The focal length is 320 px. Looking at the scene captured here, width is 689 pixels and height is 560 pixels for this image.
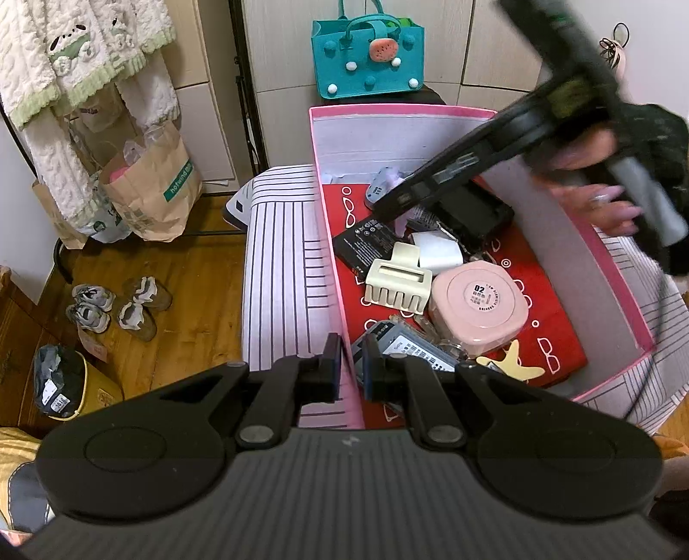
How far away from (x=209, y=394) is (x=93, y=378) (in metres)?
0.92

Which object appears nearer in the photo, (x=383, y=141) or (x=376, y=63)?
(x=383, y=141)

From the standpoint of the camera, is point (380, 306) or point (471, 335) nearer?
point (471, 335)

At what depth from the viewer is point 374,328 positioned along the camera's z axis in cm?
24.8

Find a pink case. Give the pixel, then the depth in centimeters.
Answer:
[478, 301], 23.1 centimeters

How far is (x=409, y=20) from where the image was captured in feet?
2.39

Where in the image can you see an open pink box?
(320, 206)

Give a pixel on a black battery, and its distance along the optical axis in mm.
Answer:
(365,252), 295 mm

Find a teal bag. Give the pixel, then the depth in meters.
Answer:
(370,56), 0.678 meters

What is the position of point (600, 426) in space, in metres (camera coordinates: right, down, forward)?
(0.056, 0.035, 0.048)

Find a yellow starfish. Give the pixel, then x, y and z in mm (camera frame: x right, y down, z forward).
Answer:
[512, 362], at (125, 72, 214)

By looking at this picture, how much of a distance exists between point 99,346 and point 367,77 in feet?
3.99

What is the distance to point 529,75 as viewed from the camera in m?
0.93

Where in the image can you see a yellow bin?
[65,383]

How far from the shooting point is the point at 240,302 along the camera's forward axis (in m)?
1.03

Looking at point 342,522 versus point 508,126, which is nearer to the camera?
point 342,522

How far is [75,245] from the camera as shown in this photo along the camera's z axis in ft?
3.12

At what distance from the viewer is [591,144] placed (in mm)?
132

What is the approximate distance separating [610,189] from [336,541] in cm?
21.1

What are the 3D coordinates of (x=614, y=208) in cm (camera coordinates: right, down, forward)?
(16.0, -3.5, 14.2)

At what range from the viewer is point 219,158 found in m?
1.16

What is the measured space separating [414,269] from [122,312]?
1068 mm

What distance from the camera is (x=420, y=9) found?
2.383 feet
